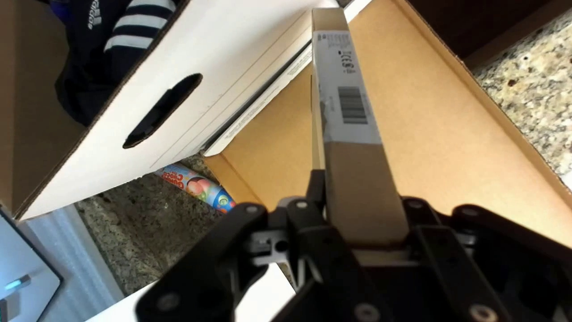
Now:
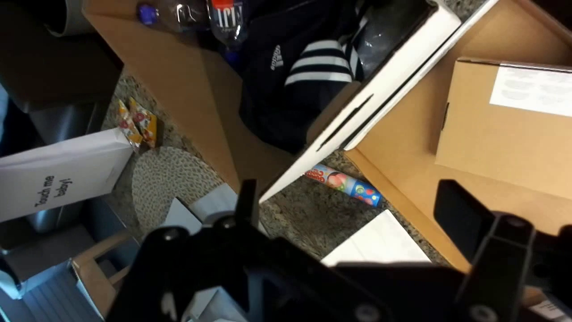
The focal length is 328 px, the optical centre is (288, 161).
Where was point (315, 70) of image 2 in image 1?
[135, 34]
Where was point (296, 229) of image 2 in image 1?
[136, 246]
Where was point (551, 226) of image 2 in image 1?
hidden
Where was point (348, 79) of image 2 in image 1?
hidden
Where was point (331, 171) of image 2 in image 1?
[193, 175]
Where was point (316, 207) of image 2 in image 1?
[174, 219]
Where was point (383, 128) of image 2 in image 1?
[253, 131]
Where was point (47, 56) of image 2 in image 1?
out of view
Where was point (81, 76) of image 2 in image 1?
out of view
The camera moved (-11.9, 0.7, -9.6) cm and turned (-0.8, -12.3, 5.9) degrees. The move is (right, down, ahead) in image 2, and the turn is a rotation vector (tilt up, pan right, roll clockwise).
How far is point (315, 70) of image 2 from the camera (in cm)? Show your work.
In image 1: (135, 34)
Lens distortion: small
With the camera's turn undone = (135, 34) rotated by (0.8, 12.3, -5.9) degrees = (202, 50)
Shift in x = 202 − 315 = -113 px
Pixels from centre = 202 − 288 = -86 px
Depth = (focal length × move right − pixels from centre × move ahead) / shift = (328 × (-11.9) − (-86) × (-9.6)) / (-113) = (-3903.2 − 825.6) / (-113) = -4728.8 / (-113) = 41.8 cm
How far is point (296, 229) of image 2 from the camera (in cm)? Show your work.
In image 1: (136, 246)
Lens distortion: small
With the camera's turn undone = (136, 246) rotated by (0.8, 12.3, -5.9) degrees = (224, 246)
Shift in x = 224 − 296 = -72 px
Pixels from centre = 224 − 288 = -64 px
Depth = (focal length × move right − pixels from centre × move ahead) / shift = (328 × (-11.9) − (-64) × (-9.6)) / (-72) = (-3903.2 − 614.4) / (-72) = -4517.6 / (-72) = 62.7 cm
